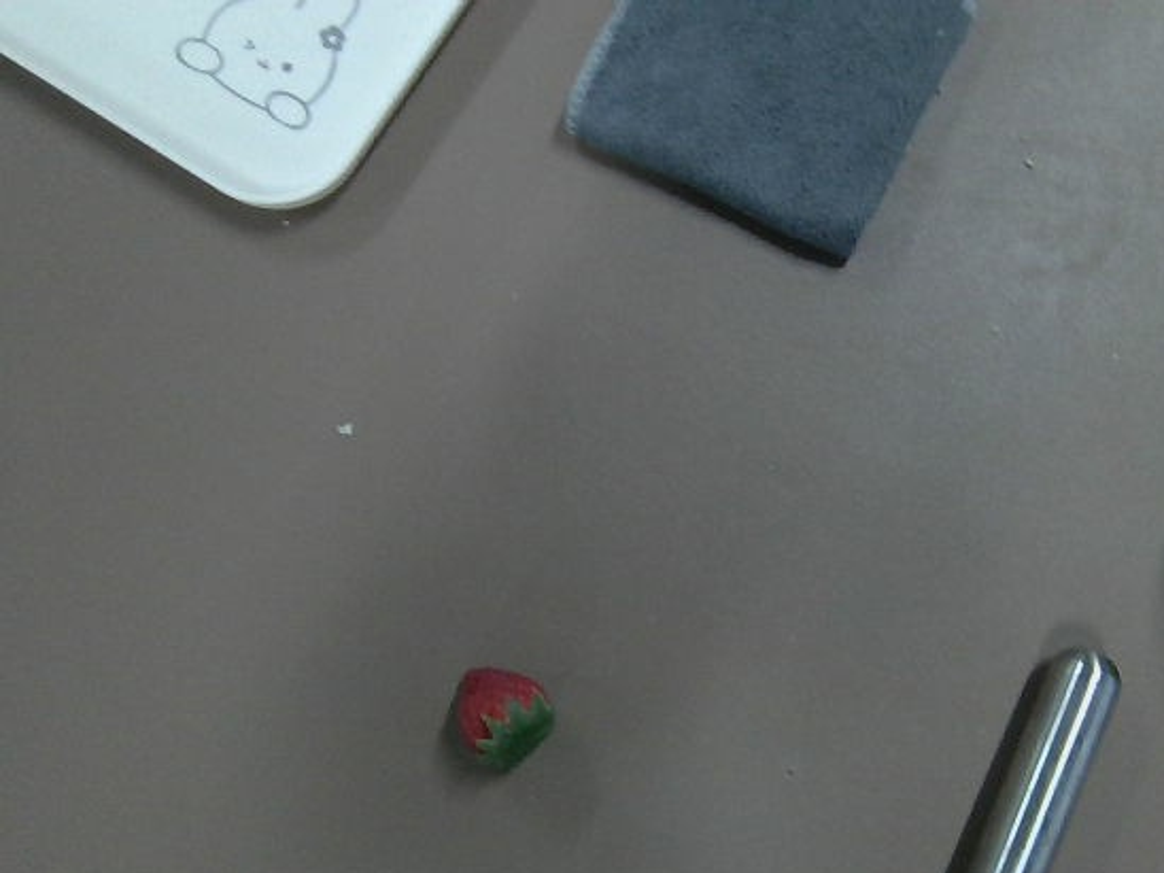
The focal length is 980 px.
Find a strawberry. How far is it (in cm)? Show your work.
Pixel: (502, 710)
Endpoints: (463, 677), (534, 747)
Size in pixels = √((534 - 463)² + (747 - 677)²) = 100 px
Actual size ≈ 3.5 cm
Distance = focal length · actual size / size in pixels = 980 · 3.5 / 100 = 34.3 cm
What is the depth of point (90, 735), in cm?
34.9
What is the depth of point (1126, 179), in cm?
37.9
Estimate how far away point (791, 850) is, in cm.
34.8
